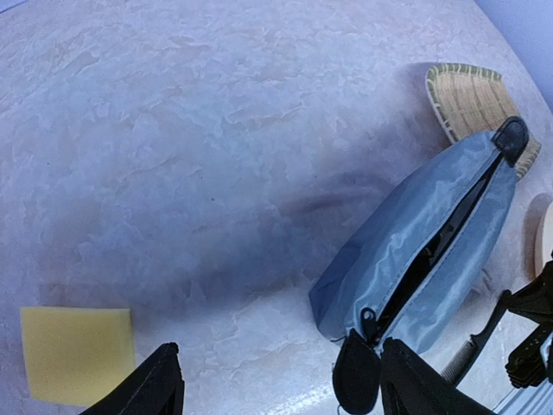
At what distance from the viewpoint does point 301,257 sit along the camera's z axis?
0.792ft

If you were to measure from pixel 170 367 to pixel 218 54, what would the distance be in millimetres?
292

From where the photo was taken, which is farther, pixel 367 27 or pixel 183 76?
pixel 367 27

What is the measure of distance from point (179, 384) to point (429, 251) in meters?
0.158

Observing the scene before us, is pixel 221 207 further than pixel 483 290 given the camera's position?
No

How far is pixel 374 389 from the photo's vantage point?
0.120 metres

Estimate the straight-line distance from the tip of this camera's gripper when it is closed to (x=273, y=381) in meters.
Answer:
0.140

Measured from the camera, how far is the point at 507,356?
0.252 metres

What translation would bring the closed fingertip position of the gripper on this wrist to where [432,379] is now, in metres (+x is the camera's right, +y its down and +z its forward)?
(0.039, -0.006, -0.030)

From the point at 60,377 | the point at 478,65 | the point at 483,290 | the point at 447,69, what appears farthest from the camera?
the point at 478,65

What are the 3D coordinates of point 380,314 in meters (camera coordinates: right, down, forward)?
(0.054, 0.055, 0.147)

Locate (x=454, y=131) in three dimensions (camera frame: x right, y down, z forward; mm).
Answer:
(185, -80, 276)

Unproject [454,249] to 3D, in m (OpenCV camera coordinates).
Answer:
(0.113, 0.026, 0.172)

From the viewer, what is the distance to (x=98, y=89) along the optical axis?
0.815 ft

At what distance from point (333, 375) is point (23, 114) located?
0.346 metres

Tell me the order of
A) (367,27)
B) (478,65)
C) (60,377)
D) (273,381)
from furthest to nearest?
(478,65) > (367,27) > (273,381) > (60,377)

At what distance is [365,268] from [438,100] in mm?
238

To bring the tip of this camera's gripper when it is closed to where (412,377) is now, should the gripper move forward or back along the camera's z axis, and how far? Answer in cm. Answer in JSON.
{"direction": "back", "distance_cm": 2.5}

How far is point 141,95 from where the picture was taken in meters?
0.255

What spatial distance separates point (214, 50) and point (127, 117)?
0.115m

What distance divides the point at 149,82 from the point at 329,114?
7.08 inches

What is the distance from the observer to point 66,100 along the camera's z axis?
0.783 ft

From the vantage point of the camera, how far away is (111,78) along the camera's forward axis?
25.4cm

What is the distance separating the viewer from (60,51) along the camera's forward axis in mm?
252

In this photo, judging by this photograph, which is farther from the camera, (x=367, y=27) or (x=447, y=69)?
(x=367, y=27)

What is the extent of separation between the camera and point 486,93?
1.111 feet

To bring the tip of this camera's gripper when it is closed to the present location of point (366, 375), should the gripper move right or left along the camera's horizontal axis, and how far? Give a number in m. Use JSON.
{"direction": "right", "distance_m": 0.040}
